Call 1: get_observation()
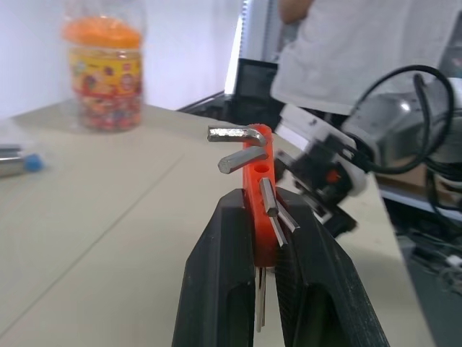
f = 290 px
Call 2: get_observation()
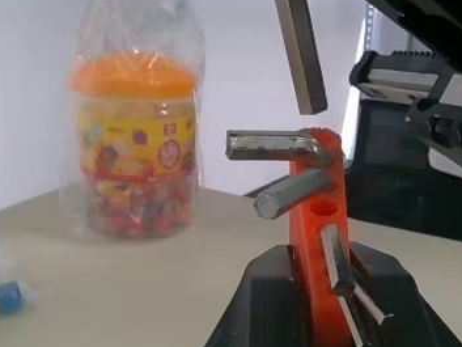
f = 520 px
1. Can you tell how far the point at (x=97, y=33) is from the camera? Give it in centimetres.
Around 60.8 centimeters
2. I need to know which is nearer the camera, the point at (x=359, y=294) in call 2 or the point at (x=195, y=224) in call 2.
The point at (x=359, y=294) in call 2
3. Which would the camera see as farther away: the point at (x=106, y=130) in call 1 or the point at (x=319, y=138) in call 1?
The point at (x=106, y=130) in call 1
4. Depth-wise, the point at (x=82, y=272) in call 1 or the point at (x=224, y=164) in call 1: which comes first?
The point at (x=224, y=164) in call 1
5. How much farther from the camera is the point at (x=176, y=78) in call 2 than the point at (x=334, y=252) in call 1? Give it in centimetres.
51.8 centimeters
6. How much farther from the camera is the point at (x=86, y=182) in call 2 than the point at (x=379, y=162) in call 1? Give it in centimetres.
36.9 centimeters
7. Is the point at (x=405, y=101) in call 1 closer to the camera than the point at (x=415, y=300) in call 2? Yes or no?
No
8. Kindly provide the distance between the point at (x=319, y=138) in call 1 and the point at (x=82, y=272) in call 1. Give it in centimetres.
Around 27.7 centimeters
